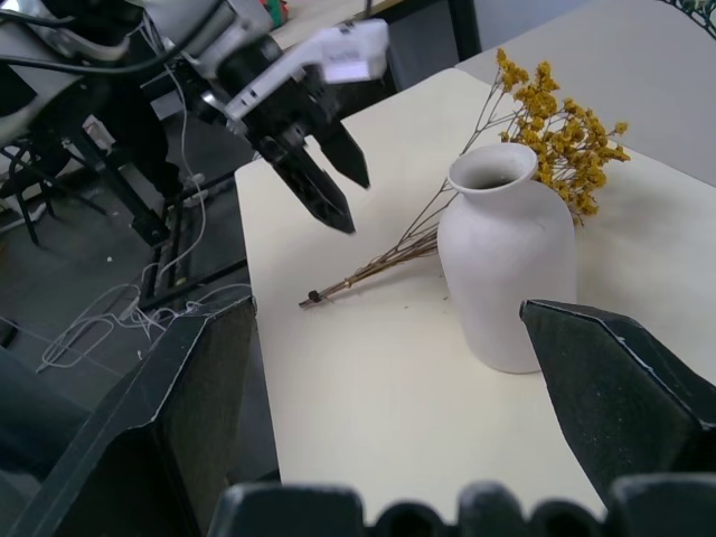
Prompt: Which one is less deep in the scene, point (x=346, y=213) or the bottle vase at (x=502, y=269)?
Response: the bottle vase at (x=502, y=269)

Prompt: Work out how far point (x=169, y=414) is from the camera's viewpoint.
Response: 0.060 m

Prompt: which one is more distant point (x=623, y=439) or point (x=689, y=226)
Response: point (x=689, y=226)

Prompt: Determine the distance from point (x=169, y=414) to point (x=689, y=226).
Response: 0.407 m

